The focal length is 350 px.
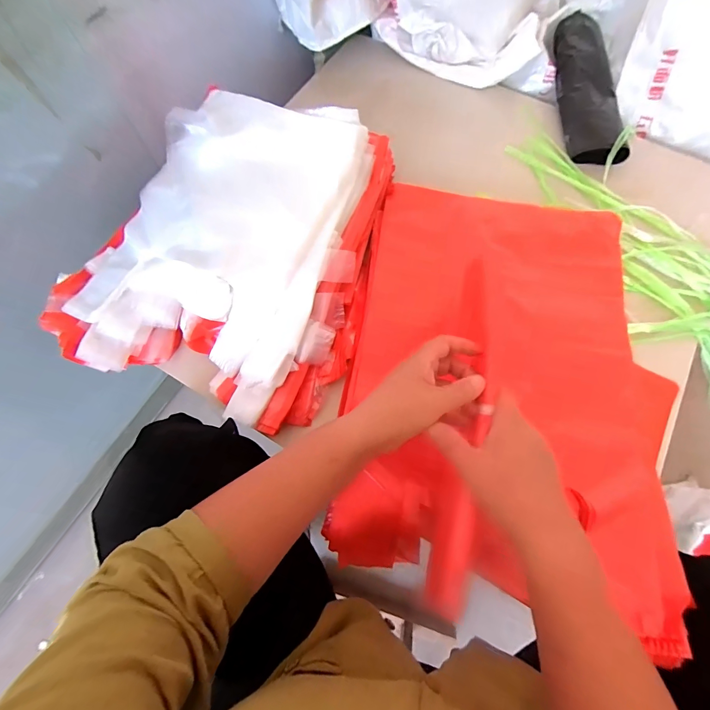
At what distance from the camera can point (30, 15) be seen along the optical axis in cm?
38.0

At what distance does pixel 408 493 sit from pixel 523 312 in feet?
0.945

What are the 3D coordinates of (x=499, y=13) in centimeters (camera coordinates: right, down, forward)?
(26.4, -62.1, 64.2)

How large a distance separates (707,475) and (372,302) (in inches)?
38.92

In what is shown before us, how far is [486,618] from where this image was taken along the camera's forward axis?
2.241ft

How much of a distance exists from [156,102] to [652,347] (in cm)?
81.2

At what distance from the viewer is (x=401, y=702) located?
282 mm

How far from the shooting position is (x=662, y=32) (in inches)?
22.31

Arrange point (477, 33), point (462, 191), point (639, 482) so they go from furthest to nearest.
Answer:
point (462, 191), point (477, 33), point (639, 482)

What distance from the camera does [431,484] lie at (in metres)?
0.417

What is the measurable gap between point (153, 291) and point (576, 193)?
665mm

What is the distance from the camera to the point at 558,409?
0.442m

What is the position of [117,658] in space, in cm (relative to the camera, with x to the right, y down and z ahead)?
(-14.7, 18.7, 21.8)

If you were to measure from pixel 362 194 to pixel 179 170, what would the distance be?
24.1 cm

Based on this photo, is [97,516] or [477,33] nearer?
[97,516]

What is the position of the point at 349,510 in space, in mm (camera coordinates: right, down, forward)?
(-7, 190, 432)

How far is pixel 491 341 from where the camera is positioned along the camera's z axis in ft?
1.531

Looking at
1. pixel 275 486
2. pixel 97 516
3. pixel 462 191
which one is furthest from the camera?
pixel 462 191

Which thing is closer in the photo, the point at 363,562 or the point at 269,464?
the point at 269,464

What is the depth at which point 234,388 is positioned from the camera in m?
0.457

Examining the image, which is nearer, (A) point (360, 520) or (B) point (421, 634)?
(A) point (360, 520)

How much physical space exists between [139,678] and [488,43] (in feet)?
3.257

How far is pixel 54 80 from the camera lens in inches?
16.30
